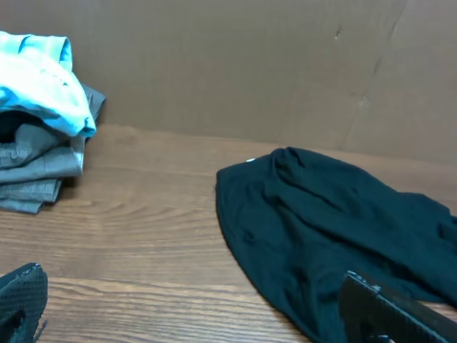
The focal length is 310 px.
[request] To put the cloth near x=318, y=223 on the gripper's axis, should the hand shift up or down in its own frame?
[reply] down
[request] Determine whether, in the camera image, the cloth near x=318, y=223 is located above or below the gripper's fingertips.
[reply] above
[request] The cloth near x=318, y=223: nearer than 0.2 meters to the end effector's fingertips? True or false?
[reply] false
